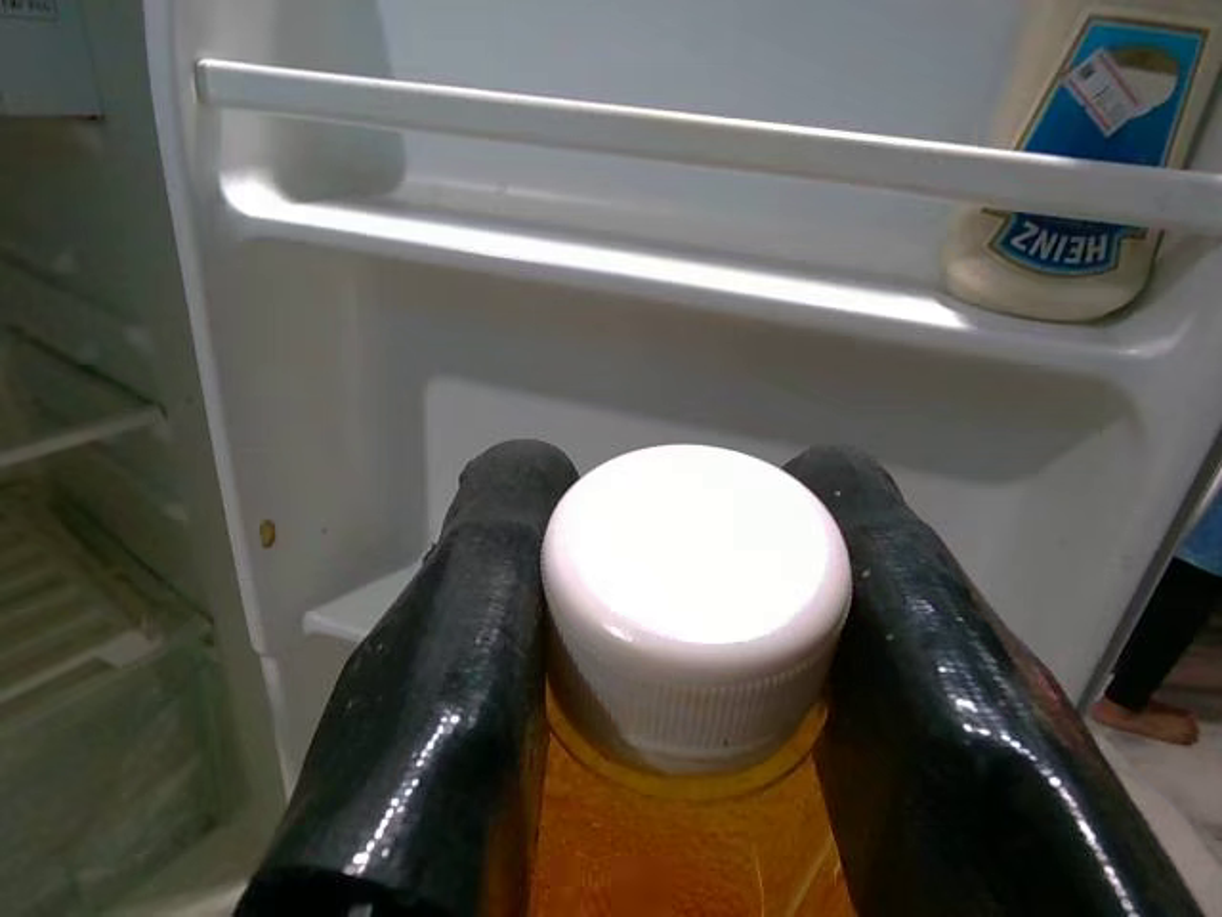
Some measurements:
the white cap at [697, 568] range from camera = 0.07 meters.
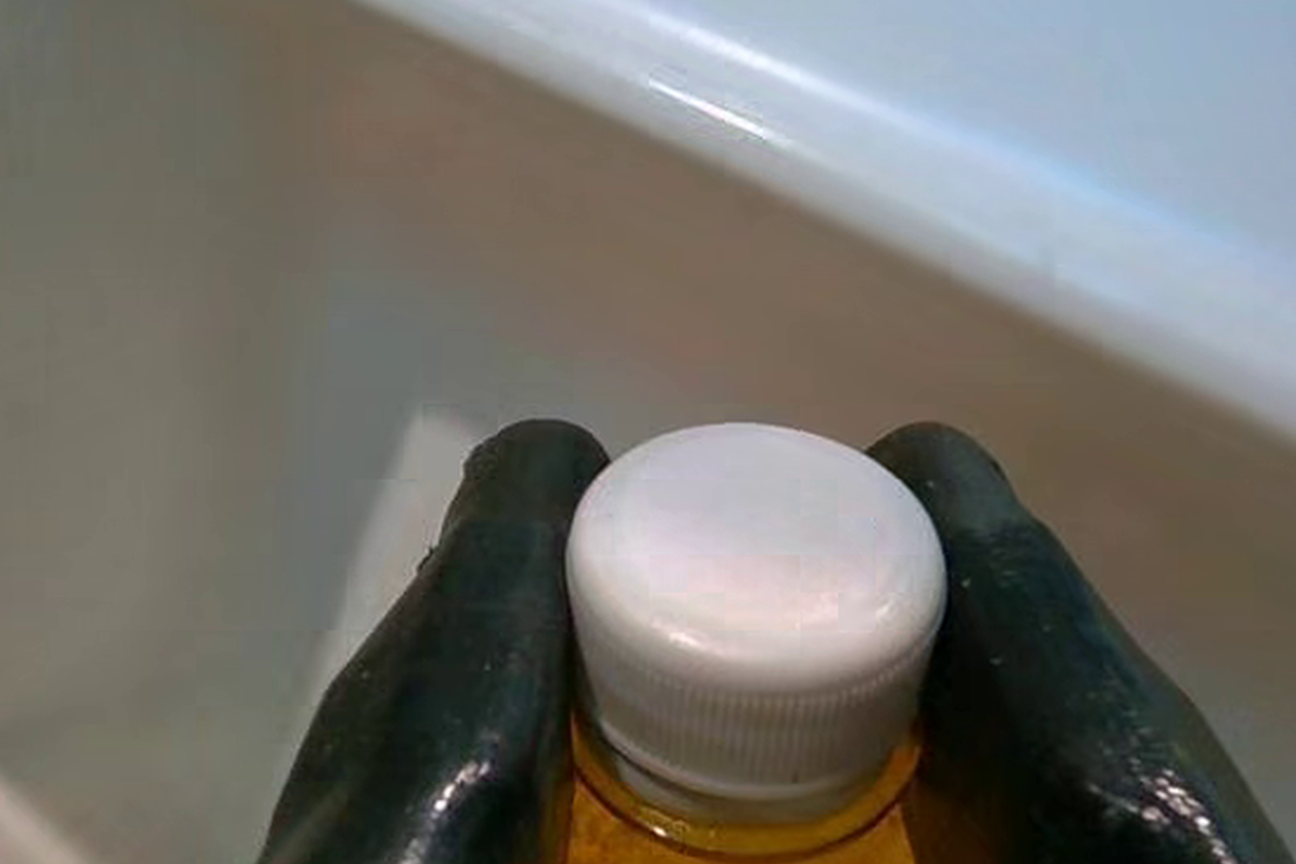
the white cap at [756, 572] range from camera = 0.07 meters.
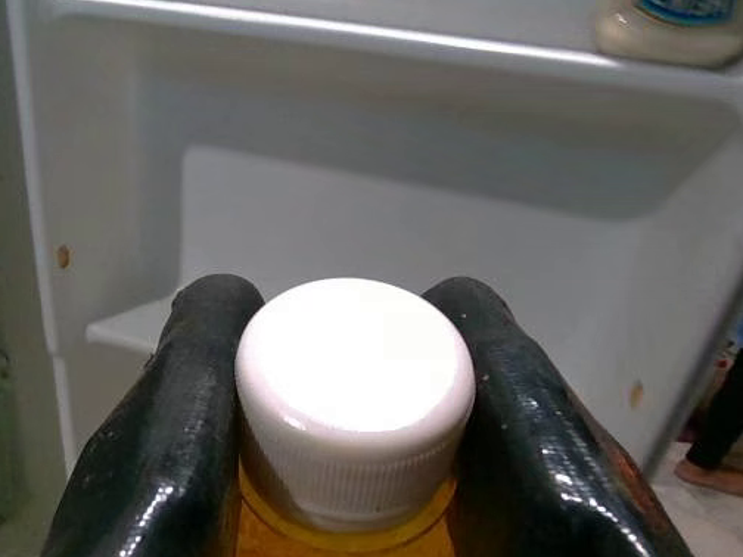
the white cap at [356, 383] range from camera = 0.06 meters.
